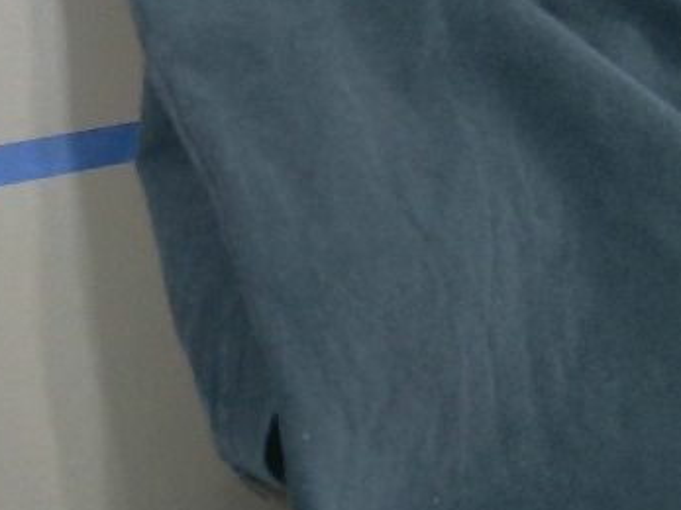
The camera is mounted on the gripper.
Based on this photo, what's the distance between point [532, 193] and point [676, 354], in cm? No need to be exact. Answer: around 5 centimetres
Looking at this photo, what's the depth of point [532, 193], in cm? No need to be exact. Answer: around 22 centimetres
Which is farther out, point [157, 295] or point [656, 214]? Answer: point [656, 214]
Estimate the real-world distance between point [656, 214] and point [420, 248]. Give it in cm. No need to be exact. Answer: around 6 centimetres
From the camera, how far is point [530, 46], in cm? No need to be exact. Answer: around 23 centimetres
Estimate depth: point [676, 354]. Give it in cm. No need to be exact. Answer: around 22 centimetres
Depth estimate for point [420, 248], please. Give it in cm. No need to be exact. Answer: around 21 centimetres
